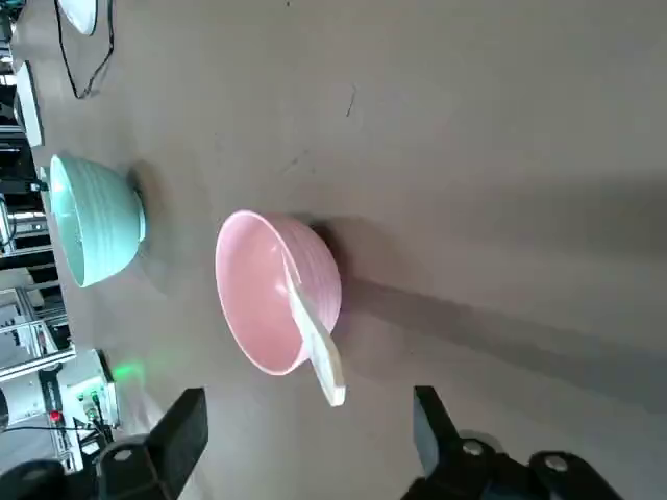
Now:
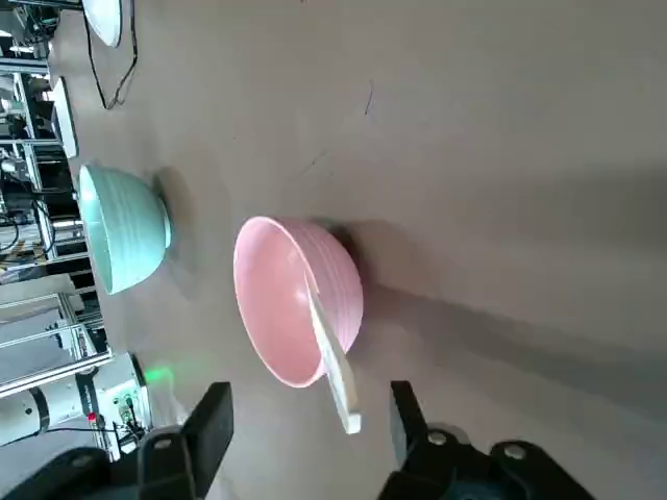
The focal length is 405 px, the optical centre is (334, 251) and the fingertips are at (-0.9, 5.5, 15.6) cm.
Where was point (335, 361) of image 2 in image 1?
[321, 344]
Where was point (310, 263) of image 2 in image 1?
[293, 255]
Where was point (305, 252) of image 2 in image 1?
[289, 245]
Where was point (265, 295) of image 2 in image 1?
[246, 287]
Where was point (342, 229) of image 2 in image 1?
[322, 225]
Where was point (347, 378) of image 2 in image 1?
[333, 357]
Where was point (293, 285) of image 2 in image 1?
[274, 278]
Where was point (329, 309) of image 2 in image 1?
[311, 299]
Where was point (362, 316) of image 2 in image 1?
[340, 307]
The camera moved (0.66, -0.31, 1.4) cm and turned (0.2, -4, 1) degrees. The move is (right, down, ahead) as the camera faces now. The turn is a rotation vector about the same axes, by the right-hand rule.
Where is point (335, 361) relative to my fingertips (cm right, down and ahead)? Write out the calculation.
In image 1: (321, 344)
Lens distortion: small
Without the rotation = (321, 344) rotated by (-0.2, 4, -1) degrees = (351, 345)
Disparity in x = 351 - 335 = 16 px
Pixels from centre = 351 - 334 = 17 px
Depth = (focal length * move right - pixels from centre * move ahead) / disparity = (405 * 0.66 - 17 * 1.4) / 16 = (267.3 - 23.8) / 16 = 243.5 / 16 = 15.2 cm
Right of the camera = (x - centre x) * depth / focal length = (335 - 334) * 15.2 / 405 = 0.0 cm
Down from the camera = (y - centre y) * depth / focal length = (361 - 251) * 15.2 / 405 = 4.1 cm
From the fingertips = (right, down, depth) - fingertips = (0.0, 4.1, 15.2) - (-0.9, 5.5, 15.6) = (0.9, -1.4, -0.4) cm
Between the fingers? maybe
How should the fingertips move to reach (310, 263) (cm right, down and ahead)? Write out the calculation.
In image 1: (293, 255)
Lens distortion: small, but the shift is too small to rely on once the turn is undone
Depth ≈ 23.3 cm
Right of the camera = (x - centre x) * depth / focal length = (310 - 334) * 23.3 / 405 = -1.4 cm
Down from the camera = (y - centre y) * depth / focal length = (263 - 251) * 23.3 / 405 = 0.7 cm
From the fingertips = (right, down, depth) - fingertips = (-1.4, 0.7, 23.3) - (-0.9, 5.5, 15.6) = (-0.5, -4.8, 7.7) cm
Between the fingers? no
